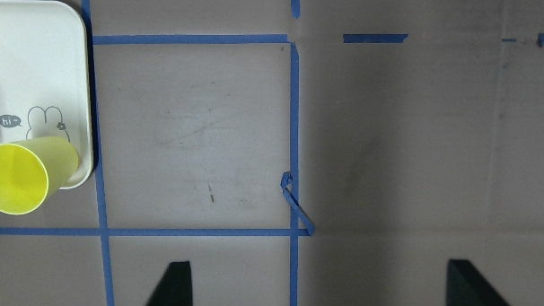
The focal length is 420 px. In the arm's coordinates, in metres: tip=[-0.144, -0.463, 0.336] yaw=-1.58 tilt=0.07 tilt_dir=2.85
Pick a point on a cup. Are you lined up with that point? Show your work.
Cup: at (24, 172)
Going straight down, the gripper lands at: (305, 115)
Error right in the picture ≈ -0.322 m
Error up in the picture ≈ -0.058 m
Picture right, in the arm's axes = (cos(yaw), sin(yaw)) = (cos(-1.58), sin(-1.58)) = (-0.009, -1.000)
Picture up, in the arm's axes = (-sin(yaw), cos(yaw)) = (1.000, -0.009)
Move = error right × picture right + error up × picture up = -0.322 × (-0.009, -1.000) + (-0.058) × (1.000, -0.009) = (-0.055, 0.323) m
Goal = tip + move = (-0.144, -0.463) + (-0.055, 0.323) = (-0.199, -0.140) m
Distance to move = √((-0.055)² + 0.323²) = 0.328 m
Lined up (within 0.02 m)? 0.328 ≥ 0.02, so no
